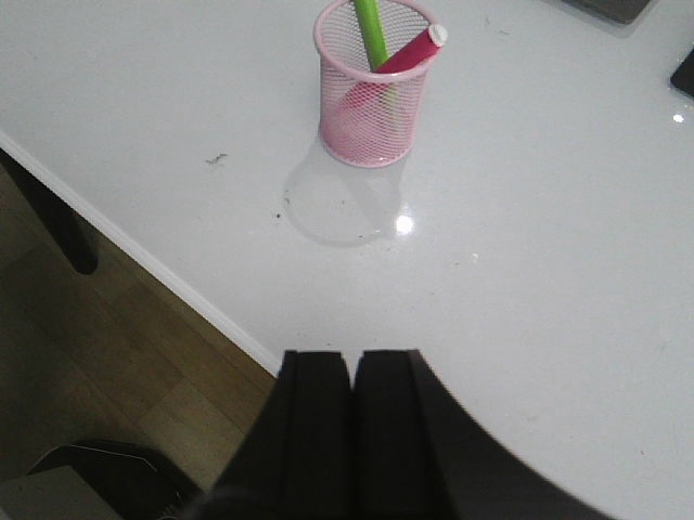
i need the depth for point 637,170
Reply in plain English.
About 0.451 m.
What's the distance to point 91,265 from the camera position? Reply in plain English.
Looks like 1.164 m.
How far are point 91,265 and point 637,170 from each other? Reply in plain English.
Best guess: 1.071 m.
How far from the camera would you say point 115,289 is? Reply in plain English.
Maybe 1.168 m.
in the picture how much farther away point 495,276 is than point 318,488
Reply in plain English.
Approximately 0.317 m.
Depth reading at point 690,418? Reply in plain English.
The depth is 0.348 m.
